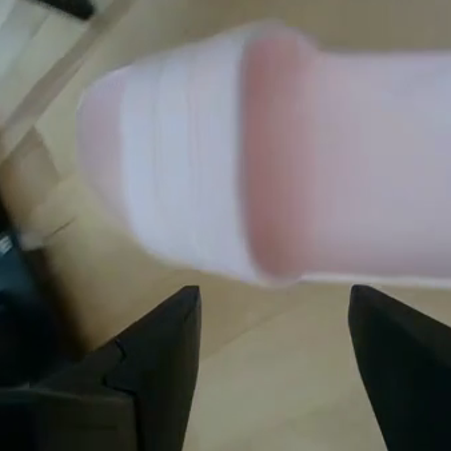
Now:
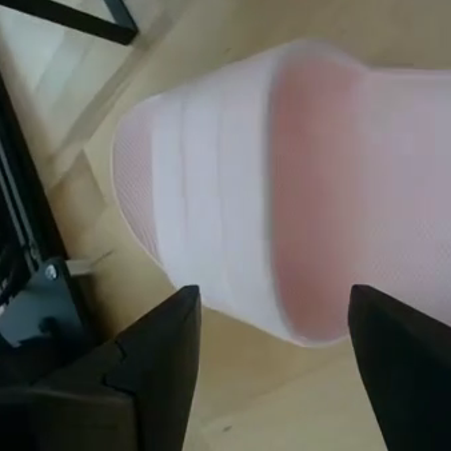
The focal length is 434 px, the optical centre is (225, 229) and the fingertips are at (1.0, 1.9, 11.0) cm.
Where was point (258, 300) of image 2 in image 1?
[232, 256]
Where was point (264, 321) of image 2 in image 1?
[236, 270]
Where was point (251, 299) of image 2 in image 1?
[225, 255]
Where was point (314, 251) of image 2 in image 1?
[277, 209]
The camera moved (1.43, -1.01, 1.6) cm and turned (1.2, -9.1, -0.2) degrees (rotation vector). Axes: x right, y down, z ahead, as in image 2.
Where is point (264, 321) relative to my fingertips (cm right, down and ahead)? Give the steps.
Match in image 1: (236, 270)
Lens distortion: small
With the camera's turn undone = (236, 270) rotated by (-1.2, 9.1, 0.2) degrees = (306, 280)
Parallax in x = 306 − 264 = 42 px
Pixels from centre = 306 − 225 = 81 px
Depth = (focal length × move right − pixels from centre × move ahead) / parallax = (434 × 1.43 − 81 × 1.6) / 42 = (620.62 − 129.6) / 42 = 491.02 / 42 = 11.7 cm
Right of the camera = (x − centre x) × depth / focal length = (264 − 225) × 11.7 / 434 = 1.1 cm
Down from the camera = (y − centre y) × depth / focal length = (321 − 229) × 11.7 / 434 = 2.5 cm
Offset = (right, down, depth) − fingertips = (1.1, 2.5, 11.7) − (1.0, 1.9, 11.0) = (0.1, 0.6, 0.7) cm
Between the fingers? maybe
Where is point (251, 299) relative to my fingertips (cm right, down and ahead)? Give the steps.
Match in image 1: (225, 255)
Lens distortion: small
With the camera's turn undone = (225, 255) rotated by (-1.2, 9.1, 0.2) degrees = (294, 265)
Parallax in x = 294 − 251 = 43 px
Pixels from centre = 294 − 225 = 69 px
Depth = (focal length × move right − pixels from centre × move ahead) / parallax = (434 × 1.43 − 69 × 1.6) / 43 = (620.62 − 110.4) / 43 = 510.22 / 43 = 11.9 cm
Right of the camera = (x − centre x) × depth / focal length = (251 − 225) × 11.9 / 434 = 0.7 cm
Down from the camera = (y − centre y) × depth / focal length = (299 − 229) × 11.9 / 434 = 1.9 cm
Offset = (right, down, depth) − fingertips = (0.7, 1.9, 11.9) − (1.0, 1.9, 11.0) = (-0.3, 0.0, 0.9) cm
Between the fingers? maybe
